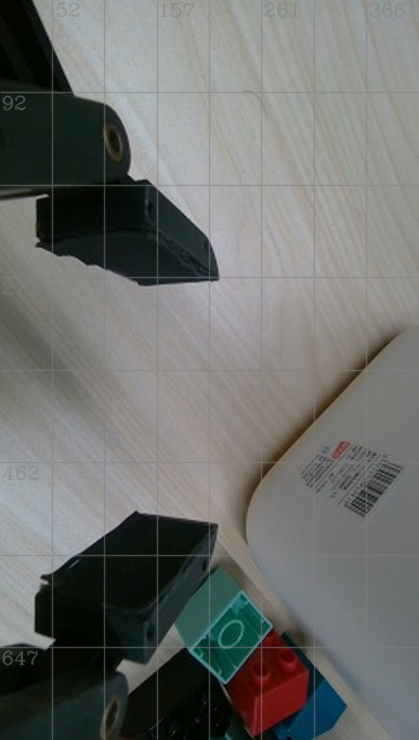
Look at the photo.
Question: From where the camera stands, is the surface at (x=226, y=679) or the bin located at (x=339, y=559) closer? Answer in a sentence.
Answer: Of the surface at (x=226, y=679) and the bin located at (x=339, y=559), the lower depth value goes to the bin located at (x=339, y=559).

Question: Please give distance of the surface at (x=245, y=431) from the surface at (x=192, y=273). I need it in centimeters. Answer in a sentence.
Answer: Between the surface at (x=245, y=431) and the surface at (x=192, y=273), the distance is 10.5 cm.

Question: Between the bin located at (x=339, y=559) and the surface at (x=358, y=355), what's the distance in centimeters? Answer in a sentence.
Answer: The distance from the bin located at (x=339, y=559) to the surface at (x=358, y=355) is 11.7 cm.

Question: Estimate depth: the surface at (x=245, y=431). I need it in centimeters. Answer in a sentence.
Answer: The range from the camera to the surface at (x=245, y=431) is 18.1 cm.

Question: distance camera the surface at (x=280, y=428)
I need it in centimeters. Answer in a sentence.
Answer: In this image, the depth of the surface at (x=280, y=428) is roughly 19.1 cm.

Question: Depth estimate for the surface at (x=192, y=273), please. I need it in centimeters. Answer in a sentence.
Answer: In camera coordinates, the surface at (x=192, y=273) has a depth of 9.2 cm.

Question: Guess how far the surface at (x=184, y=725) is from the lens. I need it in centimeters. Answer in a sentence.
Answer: The surface at (x=184, y=725) is at a depth of 16.0 cm.

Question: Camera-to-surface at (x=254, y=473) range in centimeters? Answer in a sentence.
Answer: The distance between the lens and the surface at (x=254, y=473) is 18.6 cm.

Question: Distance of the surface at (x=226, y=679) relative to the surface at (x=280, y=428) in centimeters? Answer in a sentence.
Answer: The distance separating the surface at (x=280, y=428) and the surface at (x=226, y=679) is roughly 11.2 cm.

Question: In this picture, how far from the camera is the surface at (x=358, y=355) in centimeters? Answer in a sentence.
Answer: The range from the camera to the surface at (x=358, y=355) is 21.1 cm.

